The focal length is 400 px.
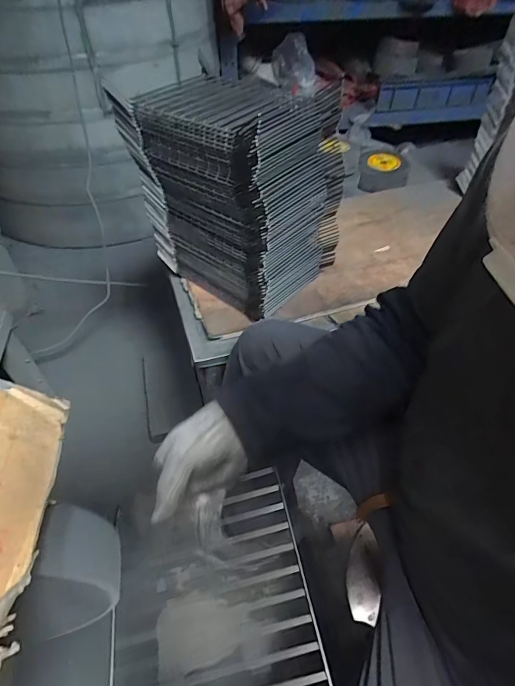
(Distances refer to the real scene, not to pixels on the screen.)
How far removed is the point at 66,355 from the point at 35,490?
0.991 metres

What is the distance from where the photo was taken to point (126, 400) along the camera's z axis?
1.204 metres

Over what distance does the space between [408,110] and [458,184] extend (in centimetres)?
142.6

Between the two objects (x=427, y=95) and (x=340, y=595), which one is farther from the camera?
(x=427, y=95)

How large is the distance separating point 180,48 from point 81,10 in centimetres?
37.3

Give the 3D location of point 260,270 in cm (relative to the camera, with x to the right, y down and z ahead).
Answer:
(0.5, -11.6, 64.8)

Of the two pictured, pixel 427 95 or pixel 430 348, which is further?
pixel 427 95

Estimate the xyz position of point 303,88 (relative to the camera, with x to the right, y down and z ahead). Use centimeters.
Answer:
(20.2, -112.9, 178.3)

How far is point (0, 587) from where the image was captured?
0.757 feet

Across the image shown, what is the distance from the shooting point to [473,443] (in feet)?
1.017

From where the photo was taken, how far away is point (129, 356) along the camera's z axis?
123.0 centimetres

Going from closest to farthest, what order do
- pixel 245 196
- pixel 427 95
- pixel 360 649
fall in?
pixel 245 196
pixel 360 649
pixel 427 95

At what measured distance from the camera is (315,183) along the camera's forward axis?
2.279 ft

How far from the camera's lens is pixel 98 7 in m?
1.118

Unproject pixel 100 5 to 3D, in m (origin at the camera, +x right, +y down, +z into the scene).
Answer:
(-0.435, -0.937, 1.118)

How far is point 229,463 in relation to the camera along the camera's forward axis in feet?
1.368

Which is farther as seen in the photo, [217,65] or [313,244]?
[217,65]

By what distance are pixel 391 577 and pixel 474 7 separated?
8.752 ft

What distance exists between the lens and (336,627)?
0.795m

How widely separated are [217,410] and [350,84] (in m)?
2.502

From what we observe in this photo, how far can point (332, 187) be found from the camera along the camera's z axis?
72.5cm

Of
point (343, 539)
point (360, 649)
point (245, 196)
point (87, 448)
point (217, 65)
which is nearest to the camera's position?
point (245, 196)

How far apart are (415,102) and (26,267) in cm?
214.6
